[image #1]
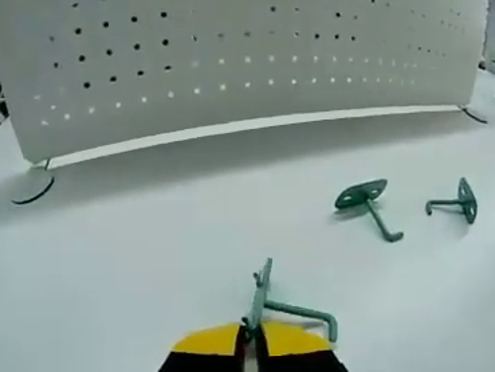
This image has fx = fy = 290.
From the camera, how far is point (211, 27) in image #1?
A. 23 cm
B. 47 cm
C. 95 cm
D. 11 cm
A
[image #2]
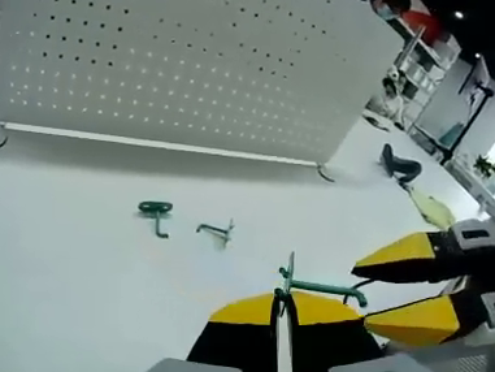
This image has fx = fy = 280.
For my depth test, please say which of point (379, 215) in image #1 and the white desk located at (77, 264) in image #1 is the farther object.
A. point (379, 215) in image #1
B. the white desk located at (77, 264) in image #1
A
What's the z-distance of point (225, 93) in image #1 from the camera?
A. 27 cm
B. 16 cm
A
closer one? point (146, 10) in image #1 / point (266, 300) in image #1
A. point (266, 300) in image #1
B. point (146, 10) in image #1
A
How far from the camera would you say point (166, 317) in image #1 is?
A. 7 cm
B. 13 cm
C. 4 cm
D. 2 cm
B
